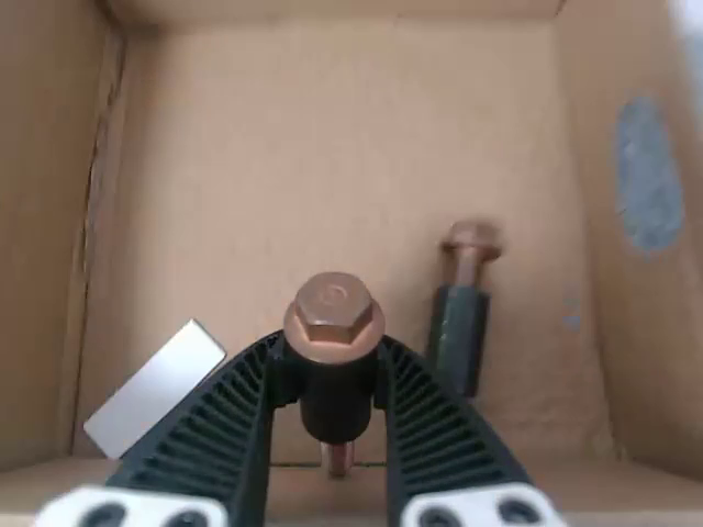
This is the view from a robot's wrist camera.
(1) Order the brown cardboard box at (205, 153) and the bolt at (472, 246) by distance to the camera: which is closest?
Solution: bolt
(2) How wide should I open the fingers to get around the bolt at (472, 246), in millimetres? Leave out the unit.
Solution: 20
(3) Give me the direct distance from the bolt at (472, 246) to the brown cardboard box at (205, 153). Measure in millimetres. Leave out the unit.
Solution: 113
